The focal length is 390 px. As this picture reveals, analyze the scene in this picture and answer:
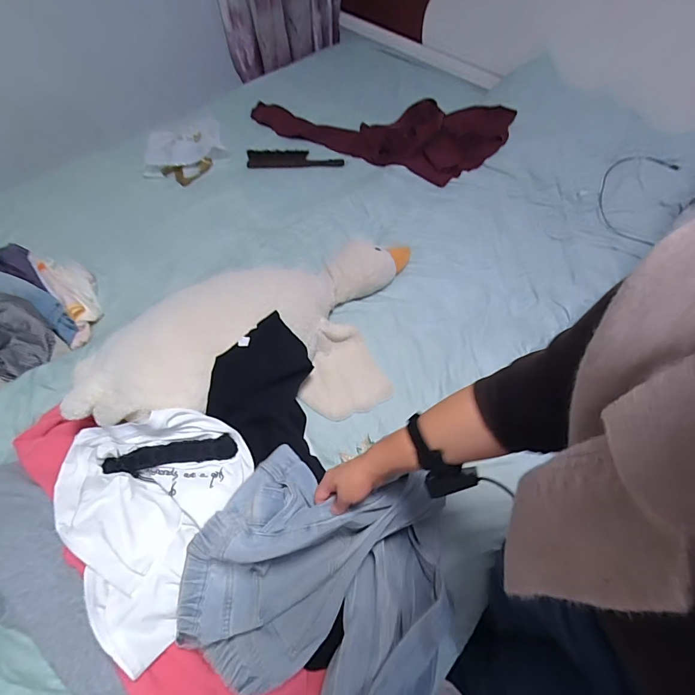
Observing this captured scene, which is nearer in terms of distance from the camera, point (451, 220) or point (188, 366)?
point (188, 366)

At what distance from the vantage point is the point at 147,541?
0.658 metres

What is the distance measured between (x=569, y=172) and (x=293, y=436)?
4.171 feet

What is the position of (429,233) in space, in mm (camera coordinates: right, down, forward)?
(260, -360, 1243)

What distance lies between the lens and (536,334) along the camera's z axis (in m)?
1.055

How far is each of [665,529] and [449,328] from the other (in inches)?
35.29

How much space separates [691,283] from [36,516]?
96.8 centimetres

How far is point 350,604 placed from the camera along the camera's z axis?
67.7 cm

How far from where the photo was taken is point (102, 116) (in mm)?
1433

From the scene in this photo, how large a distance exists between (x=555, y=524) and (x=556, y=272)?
110.6cm

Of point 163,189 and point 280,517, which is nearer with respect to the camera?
point 280,517

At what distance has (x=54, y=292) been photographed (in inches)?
39.92

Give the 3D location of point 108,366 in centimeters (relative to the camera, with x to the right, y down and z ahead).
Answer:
(-44.0, 3.6, 72.6)

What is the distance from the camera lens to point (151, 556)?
64.5 cm

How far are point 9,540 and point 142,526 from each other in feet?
0.804

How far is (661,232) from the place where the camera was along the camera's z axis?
1.249 meters

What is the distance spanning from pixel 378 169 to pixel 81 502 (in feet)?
4.459

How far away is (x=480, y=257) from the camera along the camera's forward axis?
1205 mm

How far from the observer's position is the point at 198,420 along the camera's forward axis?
723 millimetres

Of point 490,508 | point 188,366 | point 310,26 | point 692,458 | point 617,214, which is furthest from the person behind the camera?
point 310,26

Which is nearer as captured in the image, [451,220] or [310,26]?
[451,220]

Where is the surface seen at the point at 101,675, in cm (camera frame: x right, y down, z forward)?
(-38.0, 50.6, 60.8)

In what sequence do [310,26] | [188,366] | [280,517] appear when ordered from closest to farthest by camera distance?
[280,517]
[188,366]
[310,26]
